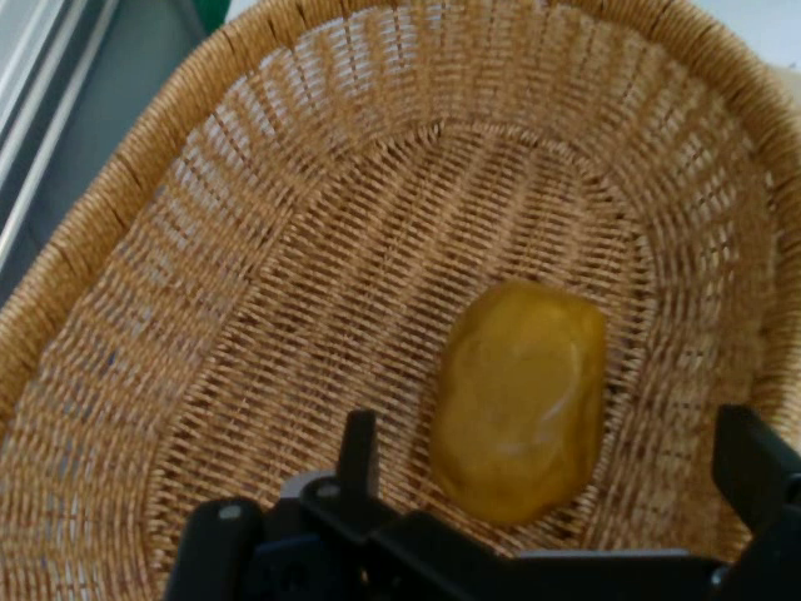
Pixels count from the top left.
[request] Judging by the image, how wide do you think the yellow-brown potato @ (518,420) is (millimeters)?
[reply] About 56 millimeters
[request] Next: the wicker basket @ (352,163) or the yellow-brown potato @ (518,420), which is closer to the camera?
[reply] The yellow-brown potato
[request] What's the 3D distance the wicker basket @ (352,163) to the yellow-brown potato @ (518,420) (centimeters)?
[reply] About 17.0 centimeters
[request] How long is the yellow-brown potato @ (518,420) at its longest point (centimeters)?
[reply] About 8.7 centimeters
